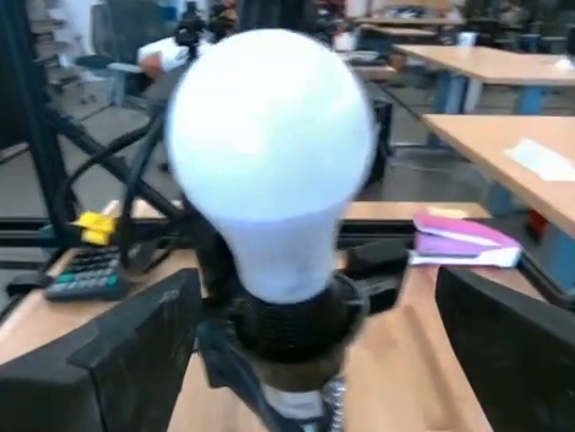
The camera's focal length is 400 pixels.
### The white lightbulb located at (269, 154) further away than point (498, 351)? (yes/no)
Yes.

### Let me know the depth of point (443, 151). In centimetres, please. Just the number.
299.2

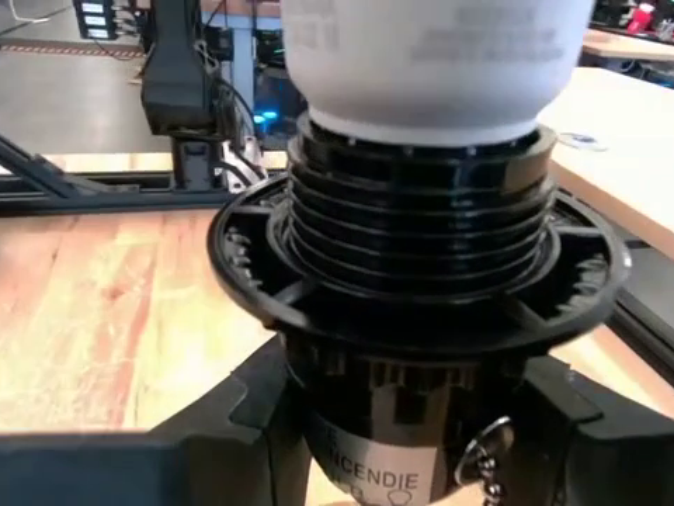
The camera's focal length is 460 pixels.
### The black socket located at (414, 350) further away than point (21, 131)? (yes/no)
No.

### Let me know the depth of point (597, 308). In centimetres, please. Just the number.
6.2

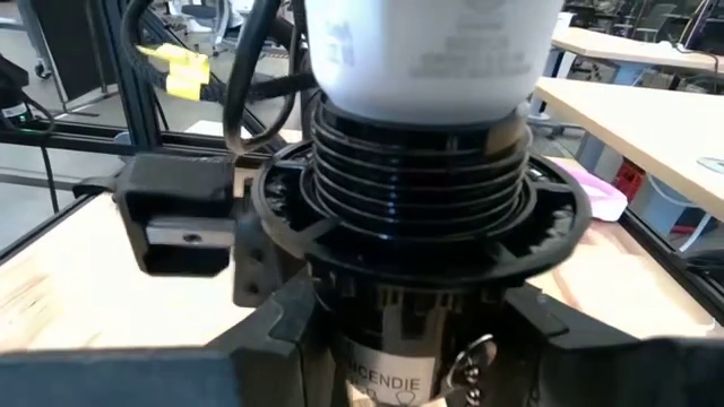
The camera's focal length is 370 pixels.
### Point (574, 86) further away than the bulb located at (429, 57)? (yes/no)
Yes.

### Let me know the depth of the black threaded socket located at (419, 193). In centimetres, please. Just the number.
6.1

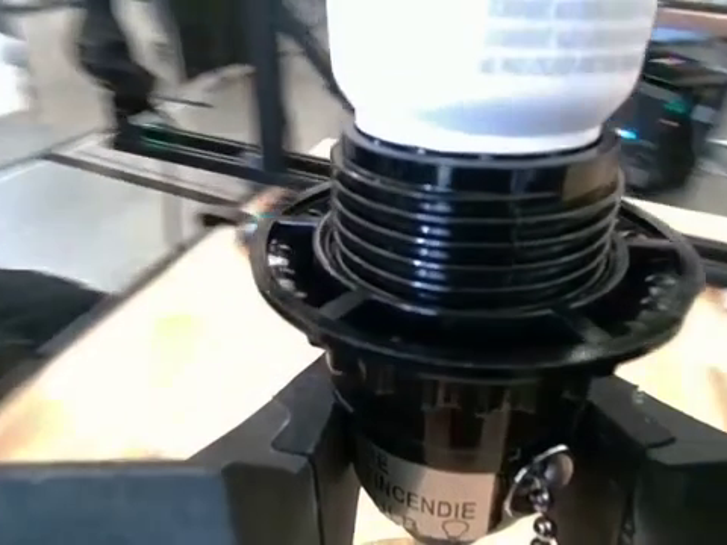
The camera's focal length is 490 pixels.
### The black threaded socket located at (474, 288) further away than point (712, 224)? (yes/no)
No.

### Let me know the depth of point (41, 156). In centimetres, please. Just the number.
235.2

